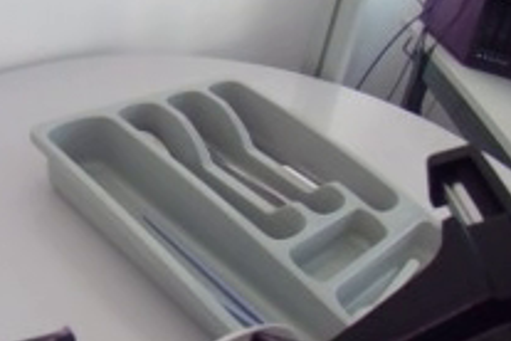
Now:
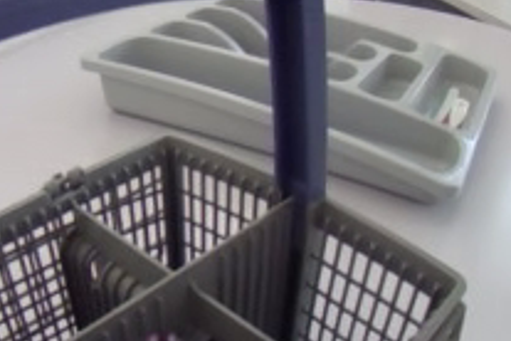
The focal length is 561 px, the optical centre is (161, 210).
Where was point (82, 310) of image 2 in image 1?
out of view
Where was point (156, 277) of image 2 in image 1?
out of view
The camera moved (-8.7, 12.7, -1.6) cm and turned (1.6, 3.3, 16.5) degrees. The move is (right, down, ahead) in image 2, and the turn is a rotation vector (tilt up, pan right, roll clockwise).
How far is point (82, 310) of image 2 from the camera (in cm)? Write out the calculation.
In image 1: out of view, so can't triangulate
Depth ≈ 24.1 cm
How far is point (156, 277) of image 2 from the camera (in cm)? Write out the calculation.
In image 1: out of view, so can't triangulate
Depth ≈ 20.3 cm
